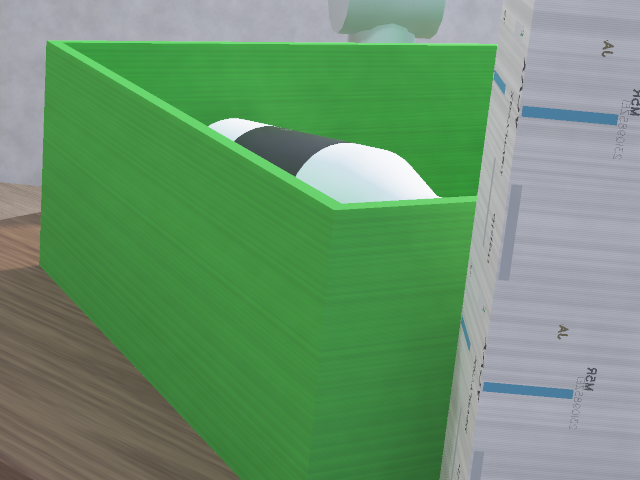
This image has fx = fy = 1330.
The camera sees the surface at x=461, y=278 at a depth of 45.9cm.
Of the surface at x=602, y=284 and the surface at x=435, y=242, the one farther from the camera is the surface at x=435, y=242.
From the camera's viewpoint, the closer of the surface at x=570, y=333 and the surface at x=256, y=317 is the surface at x=570, y=333.
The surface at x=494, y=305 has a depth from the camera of 37.7cm.
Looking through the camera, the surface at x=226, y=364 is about 50.5cm away.
